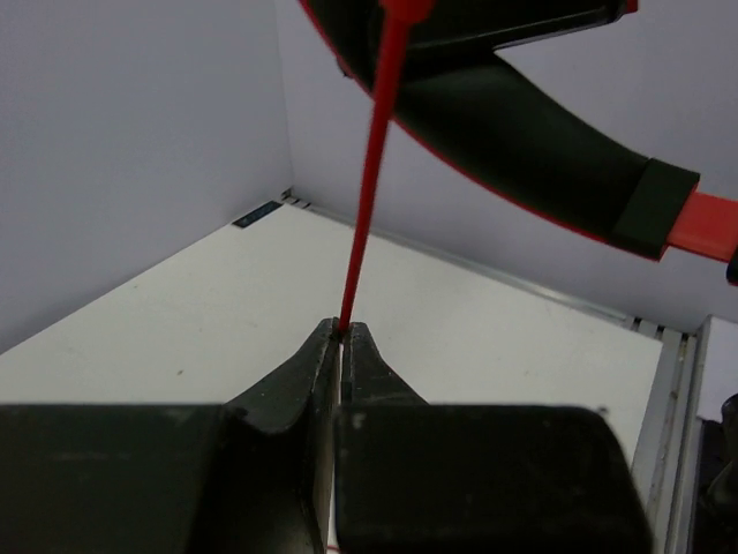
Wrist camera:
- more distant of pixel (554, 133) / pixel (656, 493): pixel (656, 493)
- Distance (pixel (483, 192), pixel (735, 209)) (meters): 0.61
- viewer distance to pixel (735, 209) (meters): 0.12
